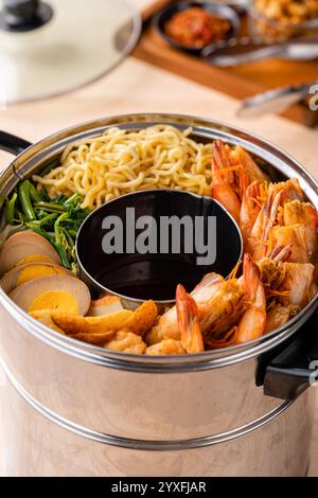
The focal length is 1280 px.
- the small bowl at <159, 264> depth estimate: 0.82 m
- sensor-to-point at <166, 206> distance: 0.82 m
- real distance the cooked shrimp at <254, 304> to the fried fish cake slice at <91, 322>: 0.09 m
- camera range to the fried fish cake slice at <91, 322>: 0.73 m
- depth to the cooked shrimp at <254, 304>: 0.73 m
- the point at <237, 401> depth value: 0.72 m
